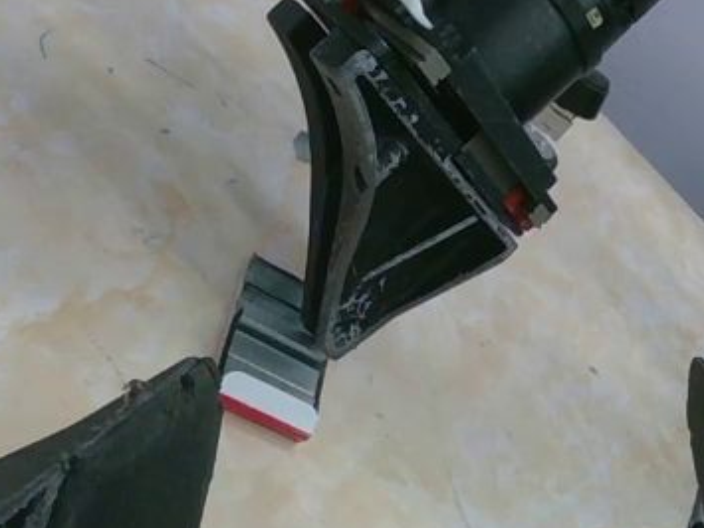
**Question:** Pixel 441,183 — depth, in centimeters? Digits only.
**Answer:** 27.6

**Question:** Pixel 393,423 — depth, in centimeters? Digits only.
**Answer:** 34.8

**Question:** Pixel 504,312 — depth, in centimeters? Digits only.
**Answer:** 43.8

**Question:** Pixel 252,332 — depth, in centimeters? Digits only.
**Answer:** 32.4

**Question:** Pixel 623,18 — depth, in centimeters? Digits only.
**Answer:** 27.1

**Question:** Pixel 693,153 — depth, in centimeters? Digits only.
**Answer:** 73.6

